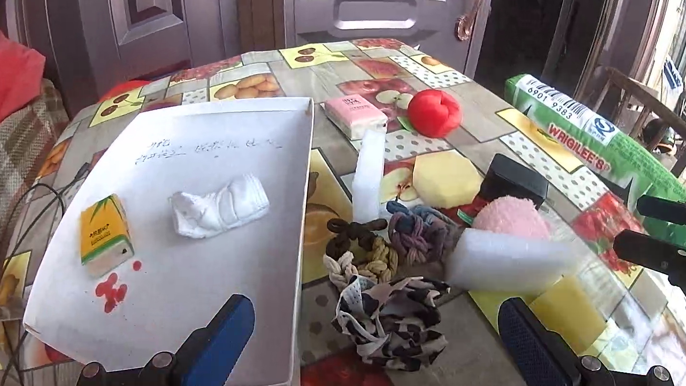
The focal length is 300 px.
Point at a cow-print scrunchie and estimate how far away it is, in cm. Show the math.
Position in the image: (394, 323)
Opposite edges: (332, 320), (436, 325)
Span in the image = √((436 - 332)² + (325 - 320)²) = 104 px
True span ≈ 5.8 cm
Distance = focal length · true span / span in the image = 300 · 5.8 / 104 = 16.7 cm
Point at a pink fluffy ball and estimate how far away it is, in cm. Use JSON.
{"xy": [511, 217], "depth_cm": 21.9}
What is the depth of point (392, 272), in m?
0.204
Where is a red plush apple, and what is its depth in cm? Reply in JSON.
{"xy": [434, 112], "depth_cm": 33.0}
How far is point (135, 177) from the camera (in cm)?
25.8
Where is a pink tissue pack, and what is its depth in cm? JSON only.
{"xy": [355, 114], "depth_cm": 32.7}
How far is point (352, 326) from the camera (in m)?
0.153
